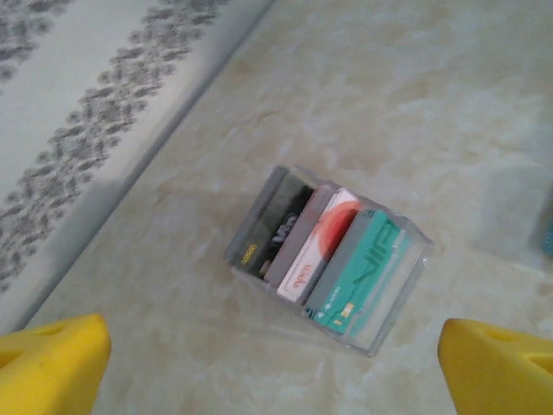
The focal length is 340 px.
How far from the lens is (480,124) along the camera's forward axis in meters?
0.291

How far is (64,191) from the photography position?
432mm

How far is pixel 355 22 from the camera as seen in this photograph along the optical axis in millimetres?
391

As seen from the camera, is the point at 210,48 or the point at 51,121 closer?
the point at 51,121

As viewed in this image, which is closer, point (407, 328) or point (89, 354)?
point (89, 354)

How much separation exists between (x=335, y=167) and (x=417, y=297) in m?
0.142

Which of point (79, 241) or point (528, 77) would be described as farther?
point (79, 241)

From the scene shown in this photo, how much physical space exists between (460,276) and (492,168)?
9.4 centimetres

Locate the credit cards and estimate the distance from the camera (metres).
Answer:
(330, 250), 0.256 metres

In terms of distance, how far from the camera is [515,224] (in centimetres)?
25.5

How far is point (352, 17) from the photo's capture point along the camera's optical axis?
39.5 cm

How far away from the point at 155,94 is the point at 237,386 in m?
0.364

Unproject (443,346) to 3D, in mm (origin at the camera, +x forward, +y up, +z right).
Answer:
(92, -37, 47)

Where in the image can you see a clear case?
[406, 286]

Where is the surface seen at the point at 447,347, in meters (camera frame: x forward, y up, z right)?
(0.091, -0.037, 0.047)

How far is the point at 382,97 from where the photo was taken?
0.342m

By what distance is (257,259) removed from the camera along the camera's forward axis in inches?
10.50

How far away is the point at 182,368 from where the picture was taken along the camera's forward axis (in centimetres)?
33.6

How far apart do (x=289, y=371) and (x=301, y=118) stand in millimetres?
256
